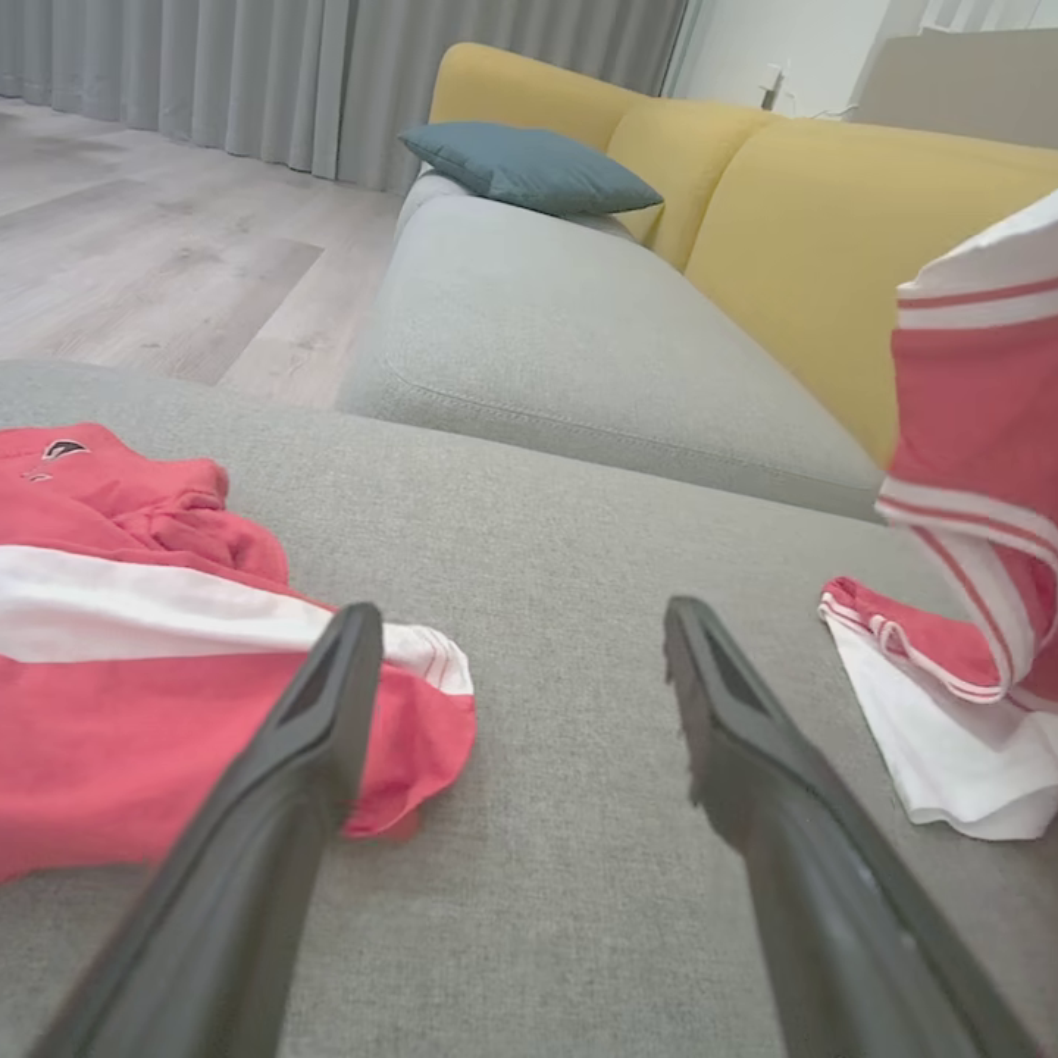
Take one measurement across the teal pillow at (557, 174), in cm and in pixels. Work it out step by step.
True span ~ 64.3 cm
Opposite edges: (402, 135), (661, 200)
Apparent span = sqrt((661 - 402)**2 + (200 - 135)**2) = 267 px
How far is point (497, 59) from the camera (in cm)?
247.0
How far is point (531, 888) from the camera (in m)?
0.20
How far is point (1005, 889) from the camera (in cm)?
24.4
